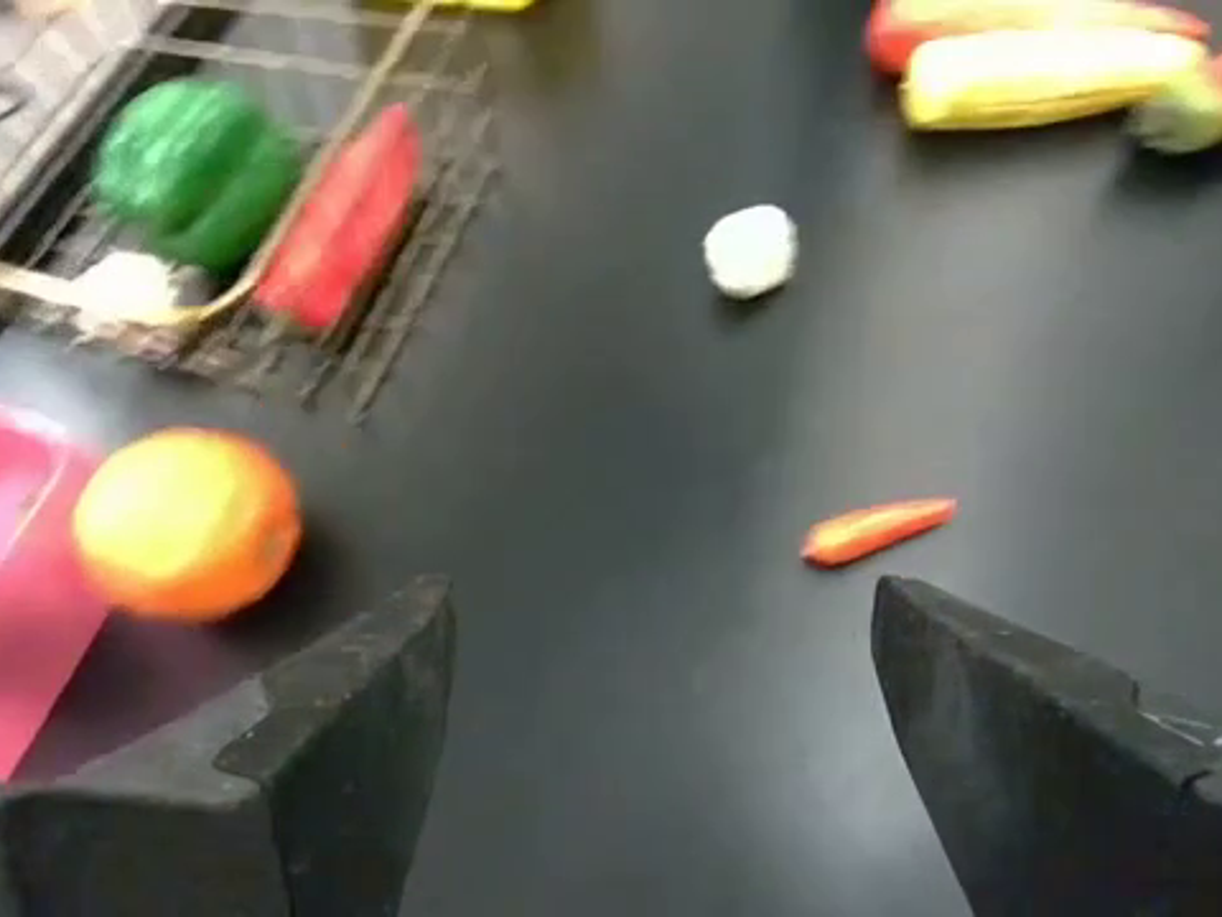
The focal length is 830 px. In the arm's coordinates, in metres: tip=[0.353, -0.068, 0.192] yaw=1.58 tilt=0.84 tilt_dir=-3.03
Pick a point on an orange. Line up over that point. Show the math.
Orange: at (187, 523)
Spot straight below the gripper: (690, 787)
Error right in the picture ≈ -0.169 m
Error up in the picture ≈ 0.082 m
Picture right, in the arm's axes = (cos(yaw), sin(yaw)) = (cos(1.58), sin(1.58)) = (-0.009, 1.000)
Picture up, in the arm's axes = (-sin(yaw), cos(yaw)) = (-1.000, -0.009)
Move = error right * picture right + error up * picture up = -0.169 * (-0.009, 1.000) + 0.082 * (-1.000, -0.009) = (-0.080, -0.170) m
Target = tip + move = (0.353, -0.068) + (-0.080, -0.170) = (0.273, -0.238) m
Length of the move = sqrt((-0.080)^2 + (-0.170)^2) = 0.188 m
Lined up before the move (within 0.02 m)? 0.188 >= 0.02, so no
